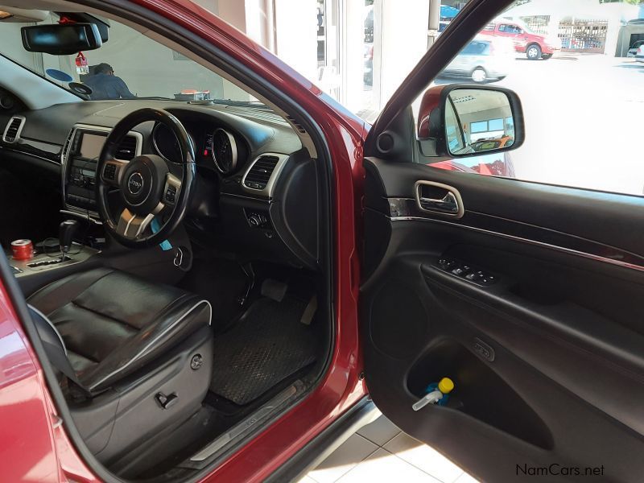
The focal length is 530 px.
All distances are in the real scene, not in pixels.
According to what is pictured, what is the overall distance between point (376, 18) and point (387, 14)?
0.58 ft

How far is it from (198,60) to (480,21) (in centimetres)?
67

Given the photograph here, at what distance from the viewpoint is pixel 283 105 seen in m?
1.40

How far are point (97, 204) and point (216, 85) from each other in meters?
2.26

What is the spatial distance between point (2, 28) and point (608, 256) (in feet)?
9.70

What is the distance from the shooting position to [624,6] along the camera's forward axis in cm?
110

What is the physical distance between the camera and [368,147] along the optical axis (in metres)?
1.51

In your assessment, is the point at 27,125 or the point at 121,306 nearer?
the point at 121,306

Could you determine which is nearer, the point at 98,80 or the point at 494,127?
the point at 494,127

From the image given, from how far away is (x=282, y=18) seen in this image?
4988mm

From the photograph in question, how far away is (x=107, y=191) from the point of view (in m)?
1.87

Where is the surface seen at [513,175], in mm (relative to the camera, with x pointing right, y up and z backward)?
(469, 160, -1305)

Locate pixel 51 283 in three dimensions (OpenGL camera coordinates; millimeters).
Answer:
(-903, -141, -1786)

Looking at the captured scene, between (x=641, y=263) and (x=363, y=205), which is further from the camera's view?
(x=363, y=205)

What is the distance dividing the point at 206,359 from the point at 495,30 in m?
1.13

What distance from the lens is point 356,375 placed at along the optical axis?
5.42ft

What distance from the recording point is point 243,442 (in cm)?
141

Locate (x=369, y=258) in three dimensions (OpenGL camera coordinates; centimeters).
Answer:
(14, -5, -152)

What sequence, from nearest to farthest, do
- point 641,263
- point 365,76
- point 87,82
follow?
point 641,263 → point 87,82 → point 365,76

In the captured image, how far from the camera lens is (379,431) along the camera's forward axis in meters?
1.98

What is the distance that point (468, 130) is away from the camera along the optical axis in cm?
139

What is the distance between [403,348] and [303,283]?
801 millimetres

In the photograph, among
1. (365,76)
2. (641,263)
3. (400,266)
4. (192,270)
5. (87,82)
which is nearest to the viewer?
(641,263)
